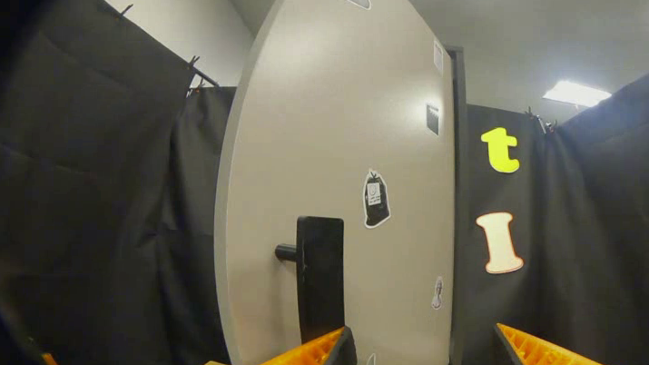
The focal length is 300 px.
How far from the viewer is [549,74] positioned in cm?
204.3

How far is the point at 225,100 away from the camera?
120.6 centimetres

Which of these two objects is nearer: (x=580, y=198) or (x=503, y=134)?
(x=580, y=198)

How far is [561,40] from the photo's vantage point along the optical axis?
1563 millimetres

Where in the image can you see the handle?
(317,275)

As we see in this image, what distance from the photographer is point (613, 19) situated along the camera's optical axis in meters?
1.017

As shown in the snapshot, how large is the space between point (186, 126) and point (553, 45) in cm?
276.7

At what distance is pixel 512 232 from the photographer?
0.914 meters

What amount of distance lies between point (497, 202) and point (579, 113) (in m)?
0.604

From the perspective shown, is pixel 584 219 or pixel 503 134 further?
pixel 503 134

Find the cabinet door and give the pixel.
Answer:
[344,229]

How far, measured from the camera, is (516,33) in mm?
1727

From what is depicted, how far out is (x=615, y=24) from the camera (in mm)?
1039

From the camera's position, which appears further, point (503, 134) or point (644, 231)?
point (503, 134)

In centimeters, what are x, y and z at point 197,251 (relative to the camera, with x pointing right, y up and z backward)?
(-49.8, -27.3, -99.3)

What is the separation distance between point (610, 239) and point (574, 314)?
0.342 metres

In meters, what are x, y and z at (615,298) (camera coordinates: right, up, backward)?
(0.864, -0.416, -0.478)

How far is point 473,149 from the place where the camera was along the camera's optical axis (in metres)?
1.105

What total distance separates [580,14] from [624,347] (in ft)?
8.158
